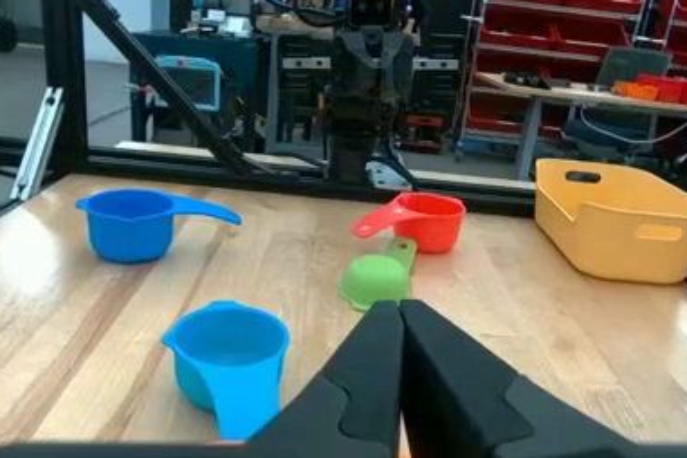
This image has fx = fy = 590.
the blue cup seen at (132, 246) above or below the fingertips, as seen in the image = above
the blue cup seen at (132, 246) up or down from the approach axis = down
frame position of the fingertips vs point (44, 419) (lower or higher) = higher
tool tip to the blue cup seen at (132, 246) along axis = 37.5 cm
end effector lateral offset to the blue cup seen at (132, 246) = 19.1 cm left
